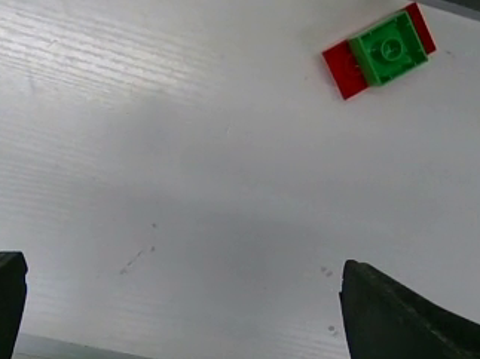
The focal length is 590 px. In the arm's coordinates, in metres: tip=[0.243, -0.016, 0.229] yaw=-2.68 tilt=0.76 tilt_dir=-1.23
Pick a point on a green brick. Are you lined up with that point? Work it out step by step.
Green brick: pixel (390, 49)
Where the gripper would land if lowered vertically: (156, 184)
Gap right in the image ≈ 0.135 m
Gap up in the image ≈ 0.081 m
Image right, in the arm's axes = (cos(yaw), sin(yaw)) = (cos(-2.68), sin(-2.68)) = (-0.895, -0.445)
Image up, in the arm's axes = (-sin(yaw), cos(yaw)) = (0.445, -0.895)
Move = gap right · image right + gap up · image up = 0.135 · (-0.895, -0.445) + 0.081 · (0.445, -0.895) = (-0.085, -0.133) m
New position = tip + move = (0.243, -0.016) + (-0.085, -0.133) = (0.158, -0.149) m
Length of the move = √((-0.085)² + (-0.133)²) = 0.158 m
Lined up (within 0.02 m)? 0.158 ≥ 0.02, so no
